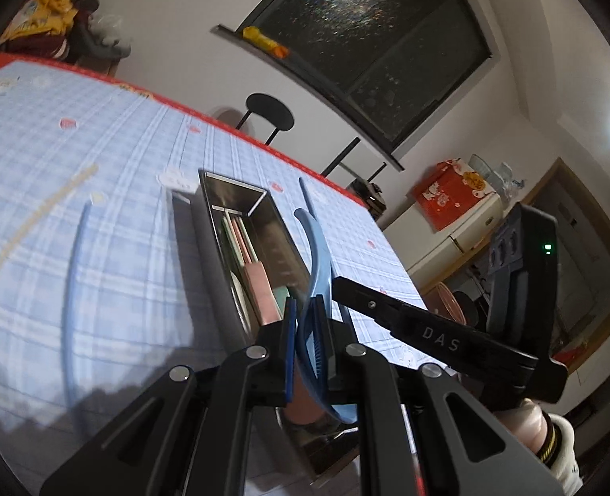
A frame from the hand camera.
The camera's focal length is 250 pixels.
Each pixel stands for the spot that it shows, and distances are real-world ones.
Straight-line distance, point (473, 115) to point (323, 125): 131 centimetres.
Weighing point (323, 125) against point (360, 158) for camera distance, the nearer is point (323, 125).
For point (335, 174) versus point (237, 346), the deeper object is point (335, 174).
Between point (364, 80) and point (473, 115), the object deeper in the scene is point (473, 115).
Point (230, 273) has a depth from the camera of 17 centimetres.
The distance from point (230, 273) to point (364, 80) is 155 centimetres.
As the crow flies, point (360, 158) to point (335, 174) is 20 centimetres.
